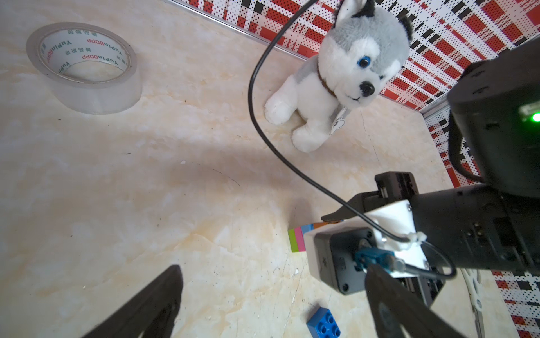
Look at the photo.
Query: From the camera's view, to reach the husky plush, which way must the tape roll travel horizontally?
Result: right
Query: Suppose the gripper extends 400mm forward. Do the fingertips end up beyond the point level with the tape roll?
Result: yes
